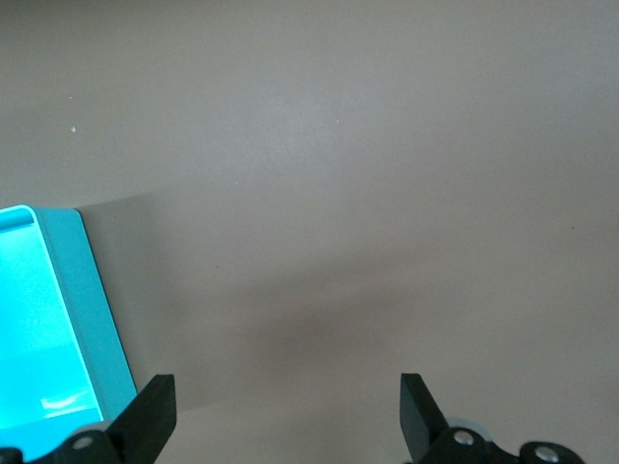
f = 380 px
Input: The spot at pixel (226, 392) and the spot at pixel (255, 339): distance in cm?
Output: 9.8 cm
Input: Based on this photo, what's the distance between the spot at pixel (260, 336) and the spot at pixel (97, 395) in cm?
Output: 22.1 cm
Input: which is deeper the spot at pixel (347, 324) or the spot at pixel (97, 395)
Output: The spot at pixel (347, 324)
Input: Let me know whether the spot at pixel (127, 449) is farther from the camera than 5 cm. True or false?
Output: True
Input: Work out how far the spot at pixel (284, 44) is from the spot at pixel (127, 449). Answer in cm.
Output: 51.6 cm
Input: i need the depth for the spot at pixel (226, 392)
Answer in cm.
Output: 58.3 cm
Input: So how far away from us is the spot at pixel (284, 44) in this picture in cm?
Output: 51.9 cm
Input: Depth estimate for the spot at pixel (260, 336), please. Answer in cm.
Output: 57.2 cm
